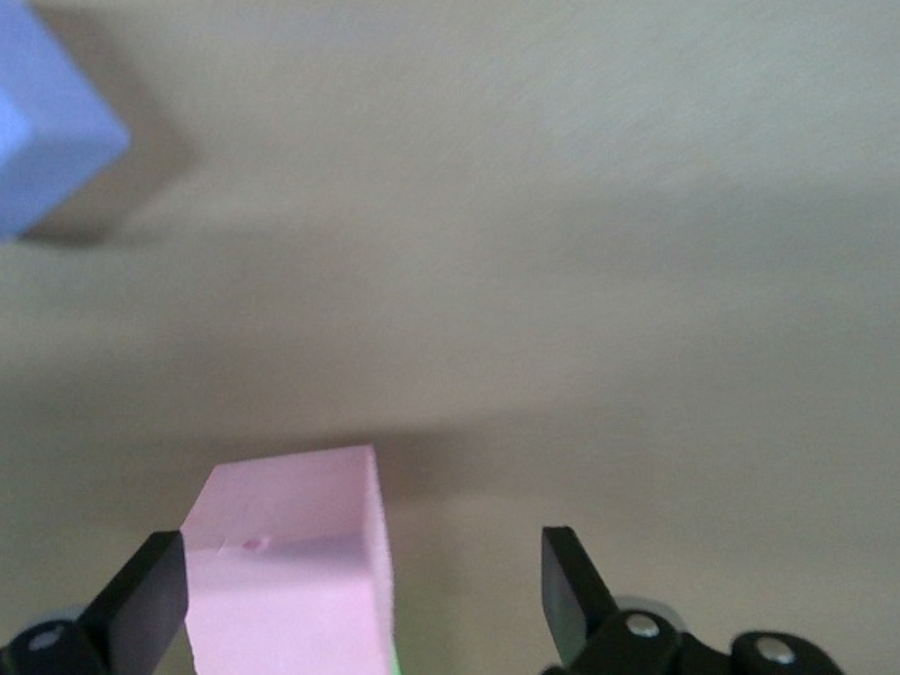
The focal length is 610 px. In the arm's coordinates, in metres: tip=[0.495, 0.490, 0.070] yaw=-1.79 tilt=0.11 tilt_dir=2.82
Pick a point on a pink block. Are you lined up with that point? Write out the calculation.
Pink block: at (294, 580)
Spot straight below the gripper: (370, 511)
Gap right in the picture ≈ -0.020 m
Gap up in the picture ≈ -0.012 m
Picture right, in the arm's axes = (cos(yaw), sin(yaw)) = (cos(-1.79), sin(-1.79)) = (-0.217, -0.976)
Picture up, in the arm's axes = (-sin(yaw), cos(yaw)) = (0.976, -0.217)
Move = gap right × picture right + gap up × picture up = -0.020 × (-0.217, -0.976) + (-0.012) × (0.976, -0.217) = (-0.007, 0.022) m
New position = tip + move = (0.495, 0.490) + (-0.007, 0.022) = (0.488, 0.512) m
Distance to move = √((-0.007)² + 0.022²) = 0.023 m
Lined up (within 0.02 m)? 0.023 ≥ 0.02, so no
